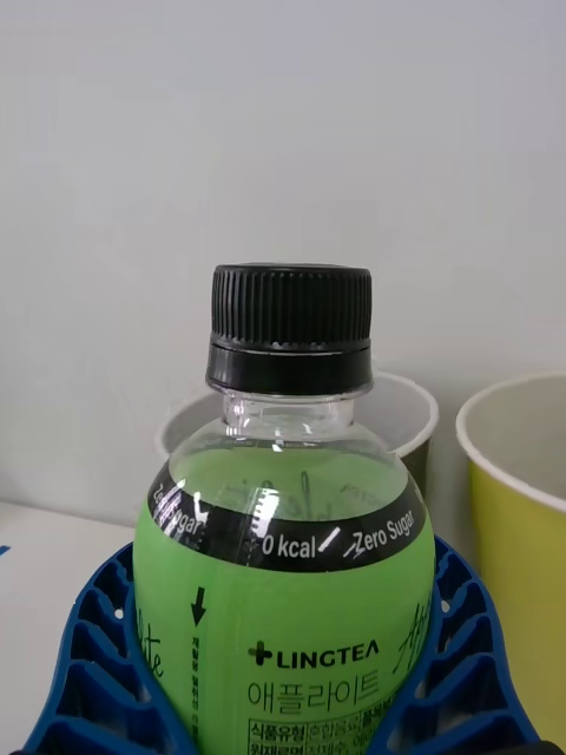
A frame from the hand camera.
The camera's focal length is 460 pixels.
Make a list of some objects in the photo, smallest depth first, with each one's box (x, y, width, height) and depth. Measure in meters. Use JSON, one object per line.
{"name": "yellow paper cup", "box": [456, 374, 110, 374], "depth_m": 0.342}
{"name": "white paper cup", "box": [156, 370, 283, 123], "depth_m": 0.372}

